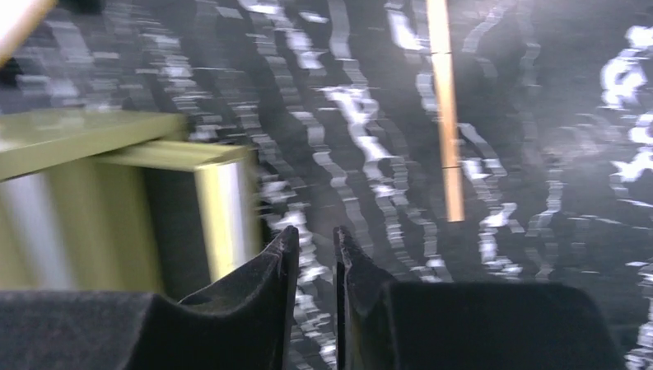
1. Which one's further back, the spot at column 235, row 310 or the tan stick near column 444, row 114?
The tan stick near column 444, row 114
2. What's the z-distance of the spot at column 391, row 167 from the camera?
10.3 inches
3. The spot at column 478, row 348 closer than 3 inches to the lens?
Yes
